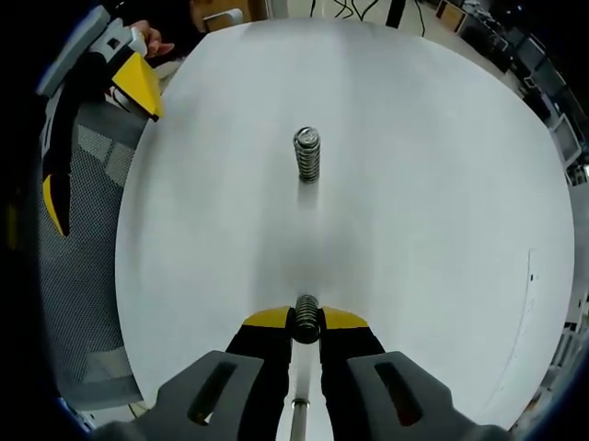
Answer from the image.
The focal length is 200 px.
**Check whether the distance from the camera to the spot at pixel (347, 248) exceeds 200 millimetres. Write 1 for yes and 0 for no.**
0

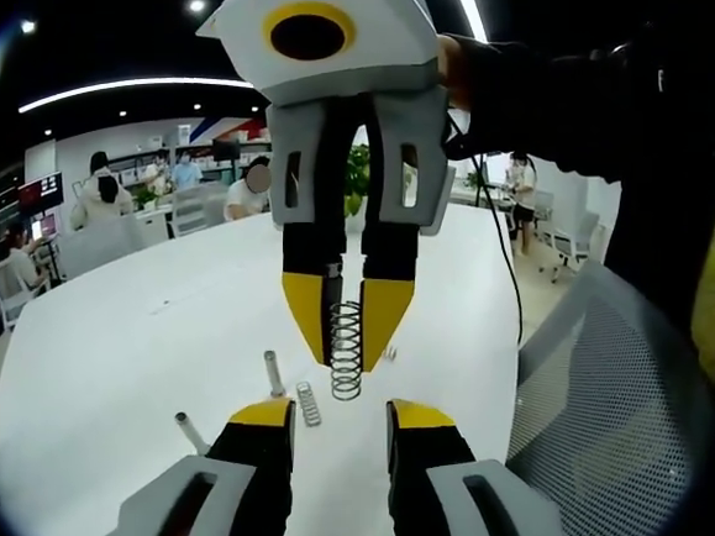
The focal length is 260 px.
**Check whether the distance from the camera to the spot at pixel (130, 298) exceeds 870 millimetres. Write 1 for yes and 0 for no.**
0

